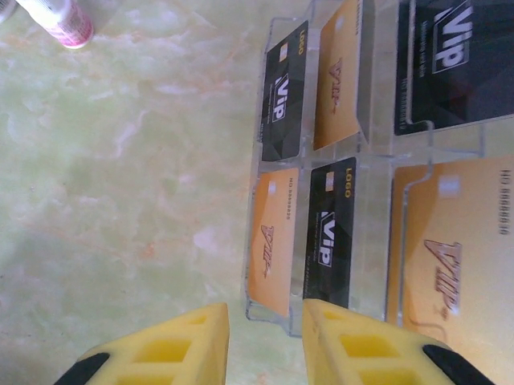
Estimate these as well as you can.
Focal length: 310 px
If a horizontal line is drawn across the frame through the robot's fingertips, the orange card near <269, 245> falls above it.
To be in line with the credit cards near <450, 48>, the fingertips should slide 8.4 centimetres to the right.
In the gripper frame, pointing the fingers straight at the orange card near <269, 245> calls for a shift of 0.5 centimetres to the right and 4.3 centimetres down.
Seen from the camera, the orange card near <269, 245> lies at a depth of 20.2 centimetres.
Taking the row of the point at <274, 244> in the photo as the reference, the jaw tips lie below it.
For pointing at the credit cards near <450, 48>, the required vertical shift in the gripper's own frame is up.
